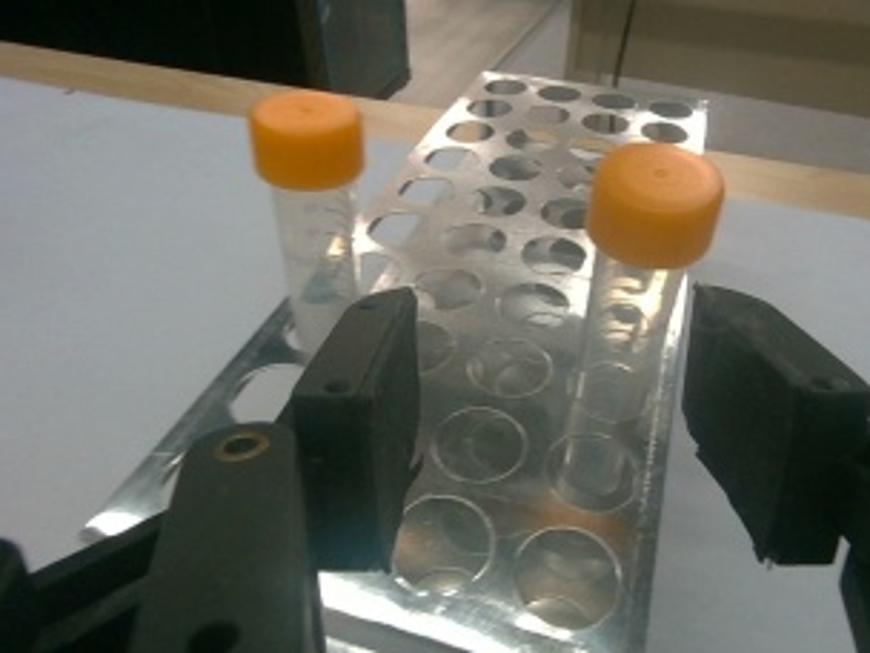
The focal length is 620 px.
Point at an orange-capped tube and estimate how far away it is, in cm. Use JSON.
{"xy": [304, 121], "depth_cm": 11.4}
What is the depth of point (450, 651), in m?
0.101
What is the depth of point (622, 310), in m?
0.112
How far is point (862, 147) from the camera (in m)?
1.961
